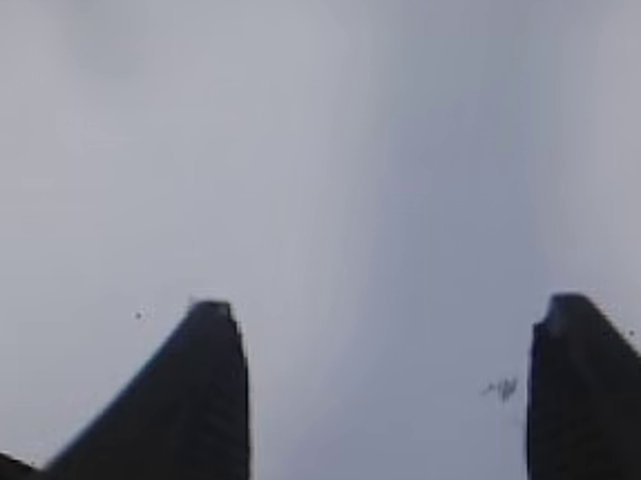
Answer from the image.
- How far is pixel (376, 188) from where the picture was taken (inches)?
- ~10.5 inches
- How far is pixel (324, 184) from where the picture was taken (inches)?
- ~10.6 inches
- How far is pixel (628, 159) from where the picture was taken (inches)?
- ~10.0 inches
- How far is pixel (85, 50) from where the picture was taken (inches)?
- ~10.6 inches
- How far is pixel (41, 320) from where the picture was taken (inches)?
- ~11.6 inches
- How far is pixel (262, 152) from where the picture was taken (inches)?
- ~10.6 inches
